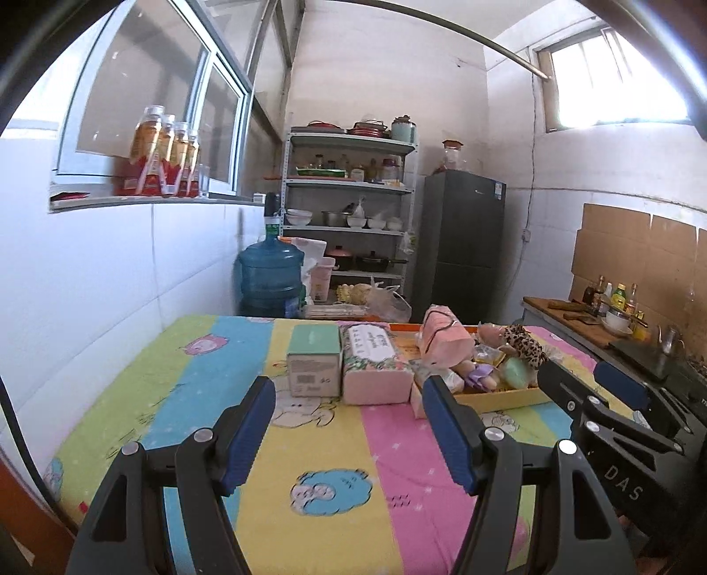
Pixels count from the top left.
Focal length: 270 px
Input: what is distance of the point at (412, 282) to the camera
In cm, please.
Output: 241.0
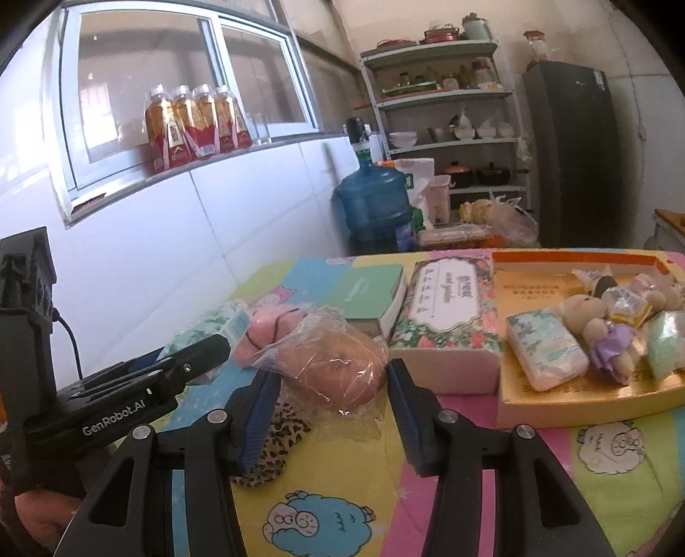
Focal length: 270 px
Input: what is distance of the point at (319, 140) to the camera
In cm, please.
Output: 89.7
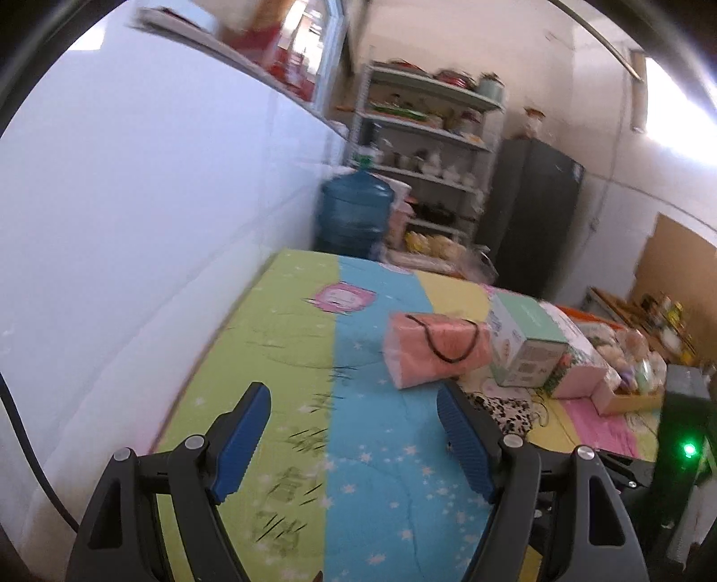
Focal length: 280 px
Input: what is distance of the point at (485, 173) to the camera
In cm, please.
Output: 163.1
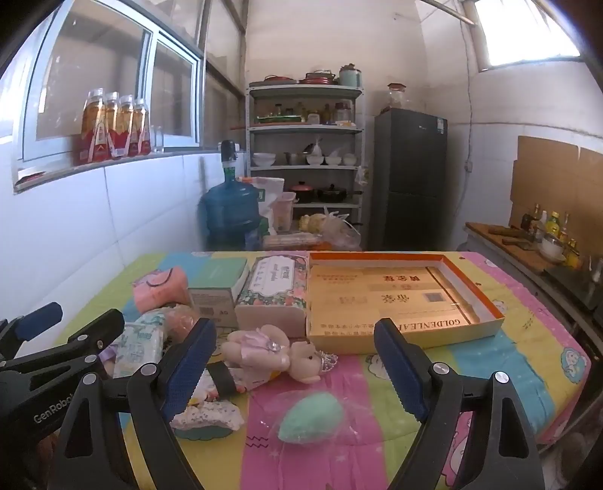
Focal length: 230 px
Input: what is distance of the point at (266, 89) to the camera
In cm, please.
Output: 158.4
